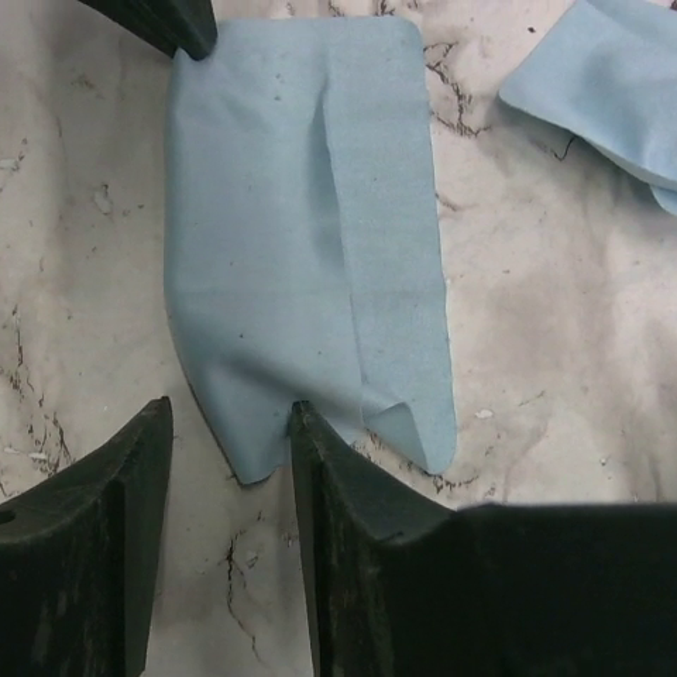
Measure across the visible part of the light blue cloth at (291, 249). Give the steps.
Real span ≈ 7.8 cm
Edges: (166, 259), (438, 238)
Span in the image = sqrt((438 - 166)^2 + (259 - 238)^2) = 273 px
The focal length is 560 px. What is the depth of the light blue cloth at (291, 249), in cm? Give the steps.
Distance = focal length * real span / span in the image = 560 * 7.8 / 273 = 16.0 cm
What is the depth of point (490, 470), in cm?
15.2
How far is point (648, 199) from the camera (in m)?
0.161
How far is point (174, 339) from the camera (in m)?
0.156
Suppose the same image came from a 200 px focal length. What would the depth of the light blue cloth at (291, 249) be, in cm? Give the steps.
Distance = focal length * real span / span in the image = 200 * 7.8 / 273 = 5.7 cm
